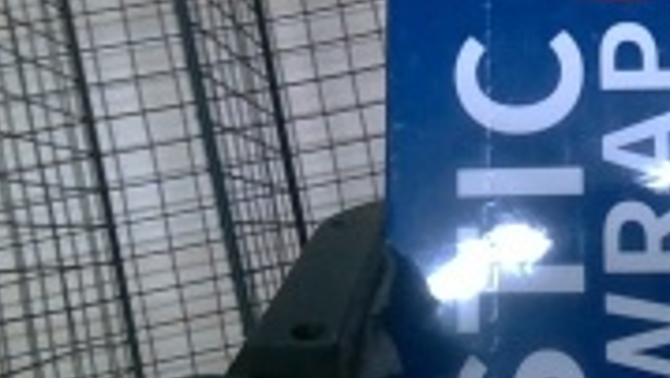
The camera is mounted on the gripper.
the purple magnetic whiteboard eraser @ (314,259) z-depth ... no purple magnetic whiteboard eraser in this image
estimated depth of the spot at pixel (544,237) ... 76 mm
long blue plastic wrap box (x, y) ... (578,226)
